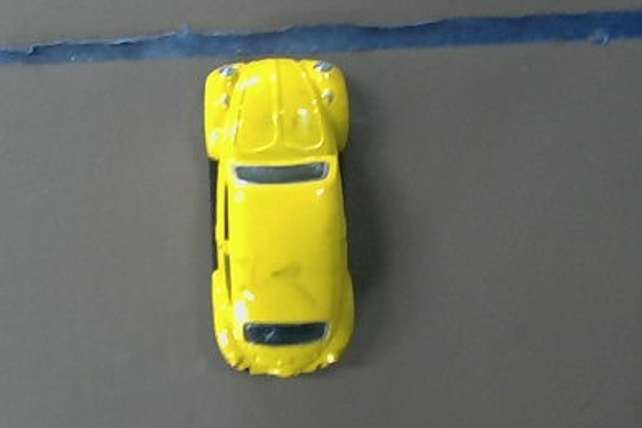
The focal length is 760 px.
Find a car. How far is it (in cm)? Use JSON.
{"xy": [276, 111], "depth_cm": 24.2}
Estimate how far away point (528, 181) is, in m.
0.265
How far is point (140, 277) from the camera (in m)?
0.271
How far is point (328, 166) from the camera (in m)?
0.238
